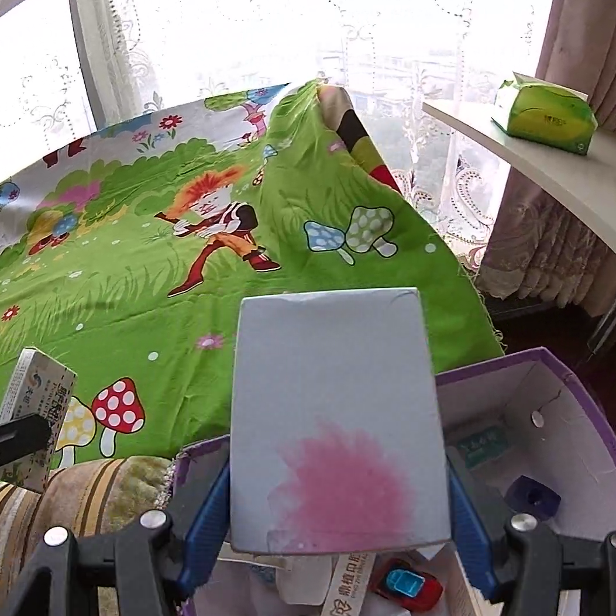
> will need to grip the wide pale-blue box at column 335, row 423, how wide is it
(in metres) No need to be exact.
Close to 0.06 metres.
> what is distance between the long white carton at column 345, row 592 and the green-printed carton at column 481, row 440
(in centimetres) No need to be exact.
About 19 centimetres.
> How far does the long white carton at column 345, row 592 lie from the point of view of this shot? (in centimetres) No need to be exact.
Roughly 24 centimetres from the viewpoint.
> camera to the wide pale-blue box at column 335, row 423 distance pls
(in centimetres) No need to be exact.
11 centimetres or so.
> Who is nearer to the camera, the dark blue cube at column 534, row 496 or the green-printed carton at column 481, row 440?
The dark blue cube is closest.
